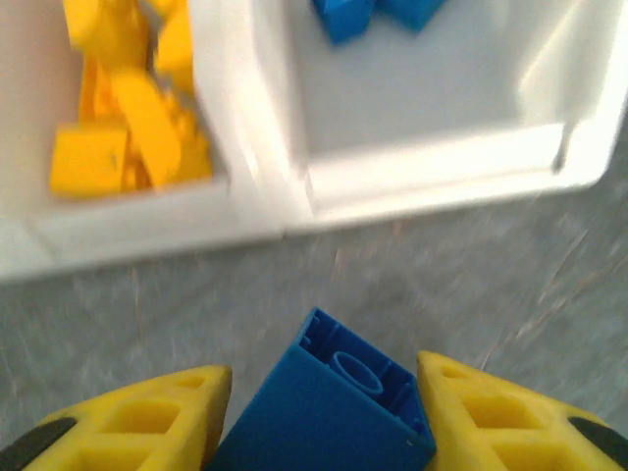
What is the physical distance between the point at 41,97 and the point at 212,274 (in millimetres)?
117

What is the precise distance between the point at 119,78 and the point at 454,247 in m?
0.17

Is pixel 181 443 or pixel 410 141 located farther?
pixel 410 141

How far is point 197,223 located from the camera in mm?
156

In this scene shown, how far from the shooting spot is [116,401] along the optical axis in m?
0.07

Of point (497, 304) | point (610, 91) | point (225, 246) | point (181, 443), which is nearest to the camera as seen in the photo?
point (181, 443)

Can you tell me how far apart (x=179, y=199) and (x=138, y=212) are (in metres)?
0.02

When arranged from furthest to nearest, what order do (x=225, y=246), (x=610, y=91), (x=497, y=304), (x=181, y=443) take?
1. (x=225, y=246)
2. (x=497, y=304)
3. (x=610, y=91)
4. (x=181, y=443)

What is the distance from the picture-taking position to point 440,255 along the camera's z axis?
0.564 ft

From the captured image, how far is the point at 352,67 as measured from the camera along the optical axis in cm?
19.3

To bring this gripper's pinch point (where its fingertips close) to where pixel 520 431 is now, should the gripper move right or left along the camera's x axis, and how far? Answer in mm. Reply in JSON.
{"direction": "right", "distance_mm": 32}

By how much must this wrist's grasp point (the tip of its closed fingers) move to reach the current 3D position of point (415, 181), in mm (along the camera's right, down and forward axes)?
(36, -54, 48)

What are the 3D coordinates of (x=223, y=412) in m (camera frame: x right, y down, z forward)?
(-0.022, 0.042, 0.088)

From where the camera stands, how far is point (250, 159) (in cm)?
13.3

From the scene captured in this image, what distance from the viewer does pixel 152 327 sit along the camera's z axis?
194 millimetres

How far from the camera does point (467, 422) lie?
2.46 inches

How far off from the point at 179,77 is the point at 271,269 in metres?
0.10

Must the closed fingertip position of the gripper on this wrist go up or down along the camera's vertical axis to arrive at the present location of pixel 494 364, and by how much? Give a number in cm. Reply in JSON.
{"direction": "down", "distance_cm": 2.1}

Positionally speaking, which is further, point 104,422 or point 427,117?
point 427,117

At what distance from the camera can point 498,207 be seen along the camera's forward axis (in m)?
0.17

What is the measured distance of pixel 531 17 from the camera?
0.15m

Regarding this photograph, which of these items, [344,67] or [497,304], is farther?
[344,67]

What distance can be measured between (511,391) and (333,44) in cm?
17.6

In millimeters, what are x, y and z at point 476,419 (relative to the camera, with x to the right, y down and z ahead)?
(28, 34, 68)

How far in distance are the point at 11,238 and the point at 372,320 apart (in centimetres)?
15.9

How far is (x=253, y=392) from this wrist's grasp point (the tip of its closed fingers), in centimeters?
9.9

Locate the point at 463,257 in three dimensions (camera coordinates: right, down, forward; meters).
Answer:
(0.065, 0.011, 0.170)
